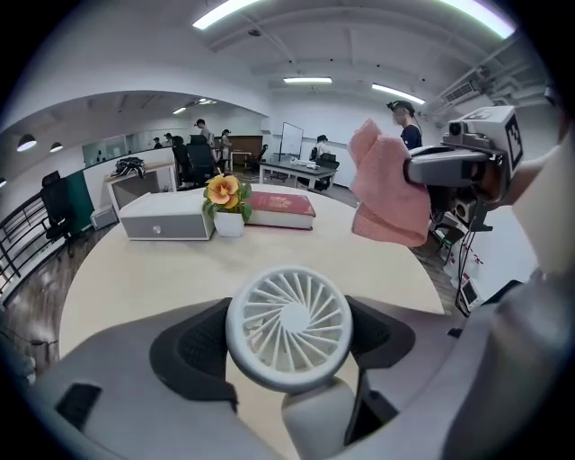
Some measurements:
The distance between the camera and the point at (171, 172) comes out to 155.5 cm.
Between the point at (312, 196) and the cloth at (387, 190), the one that lies farther from the camera is the point at (312, 196).
The range from the camera to the point at (277, 115) is 401.3 cm.
As for the point at (285, 108) and the point at (365, 259), the farther away is the point at (285, 108).
Measured point to point, the cloth at (387, 190) and the point at (255, 128) are 612.3 cm apart.
